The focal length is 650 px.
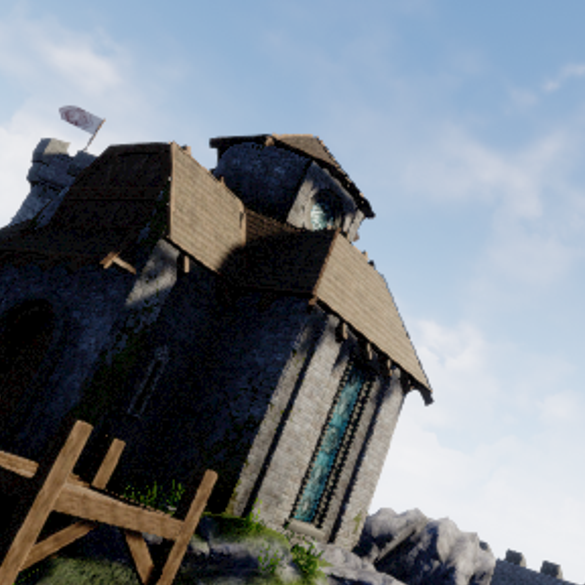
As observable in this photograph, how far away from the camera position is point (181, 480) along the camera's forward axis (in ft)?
56.8

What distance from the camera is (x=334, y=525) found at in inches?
752

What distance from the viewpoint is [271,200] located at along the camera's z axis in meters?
22.4

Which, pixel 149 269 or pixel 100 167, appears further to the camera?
pixel 100 167

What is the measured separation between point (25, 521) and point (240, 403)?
23.3 feet

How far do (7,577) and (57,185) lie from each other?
41.4m

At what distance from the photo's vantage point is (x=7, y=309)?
19.6 m

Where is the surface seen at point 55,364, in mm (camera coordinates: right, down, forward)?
(-5511, 1776, 17409)

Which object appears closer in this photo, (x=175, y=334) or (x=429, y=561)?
(x=175, y=334)

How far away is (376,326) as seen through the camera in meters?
19.9

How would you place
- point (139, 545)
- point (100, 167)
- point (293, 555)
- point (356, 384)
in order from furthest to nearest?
point (100, 167), point (356, 384), point (293, 555), point (139, 545)

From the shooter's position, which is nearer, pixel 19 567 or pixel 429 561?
pixel 19 567

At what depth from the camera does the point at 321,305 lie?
17.6 m

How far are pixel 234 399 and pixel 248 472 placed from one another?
6.64 ft

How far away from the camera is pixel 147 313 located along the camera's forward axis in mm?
17455

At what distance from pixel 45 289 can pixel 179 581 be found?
9.51 m

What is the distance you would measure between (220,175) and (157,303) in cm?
571

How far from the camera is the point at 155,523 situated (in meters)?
12.6

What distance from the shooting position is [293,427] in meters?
17.2

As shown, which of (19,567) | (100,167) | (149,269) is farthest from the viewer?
(100,167)

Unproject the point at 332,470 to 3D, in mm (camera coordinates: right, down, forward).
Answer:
(1285, 5183, 19040)

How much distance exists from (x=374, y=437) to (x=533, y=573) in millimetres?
31060

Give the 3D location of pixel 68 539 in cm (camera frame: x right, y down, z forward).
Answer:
(-346, 400, 1149)
